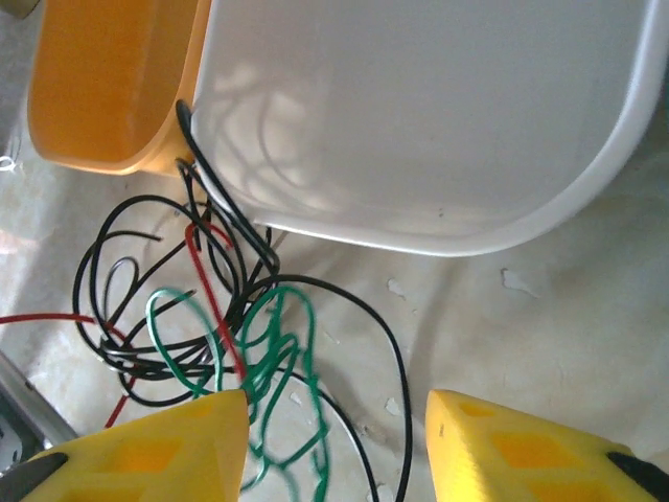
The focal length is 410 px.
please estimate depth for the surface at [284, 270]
about 22.6 centimetres
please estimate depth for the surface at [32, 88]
about 26.0 centimetres
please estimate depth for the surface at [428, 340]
about 18.1 centimetres
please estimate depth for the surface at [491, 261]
about 17.0 centimetres
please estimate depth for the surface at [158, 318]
about 27.7 centimetres
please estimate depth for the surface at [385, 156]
about 19.8 centimetres
